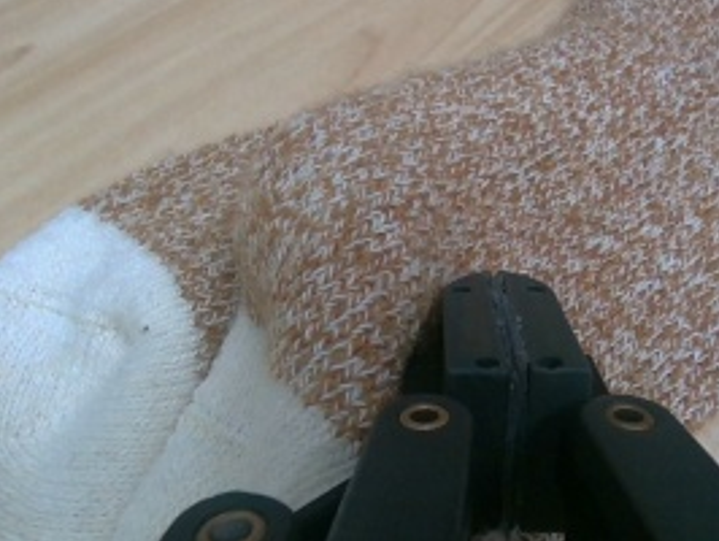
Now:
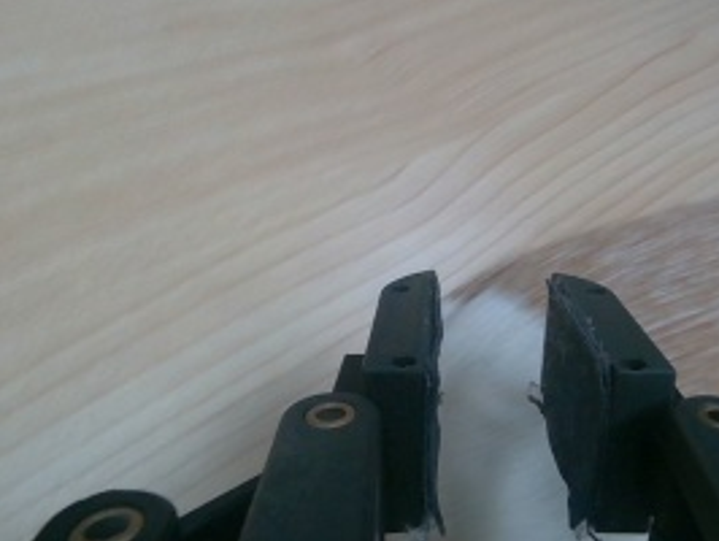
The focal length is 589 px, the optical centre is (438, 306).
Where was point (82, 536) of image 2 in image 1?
on the gripper
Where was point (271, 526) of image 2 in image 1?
on the gripper
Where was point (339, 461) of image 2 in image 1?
on the gripper
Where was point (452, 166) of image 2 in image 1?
hidden
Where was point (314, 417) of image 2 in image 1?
on the gripper
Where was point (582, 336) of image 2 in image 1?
on the gripper
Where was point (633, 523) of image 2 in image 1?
on the gripper
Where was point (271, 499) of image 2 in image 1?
on the gripper
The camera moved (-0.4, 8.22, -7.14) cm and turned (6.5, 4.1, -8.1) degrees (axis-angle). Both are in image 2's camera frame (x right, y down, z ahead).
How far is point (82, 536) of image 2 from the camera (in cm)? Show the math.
Match in image 1: it moves with the camera, so can't triangulate
Depth by eye ≈ 5.6 cm
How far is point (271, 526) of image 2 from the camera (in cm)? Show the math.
Match in image 1: it moves with the camera, so can't triangulate
Depth by eye ≈ 5.5 cm
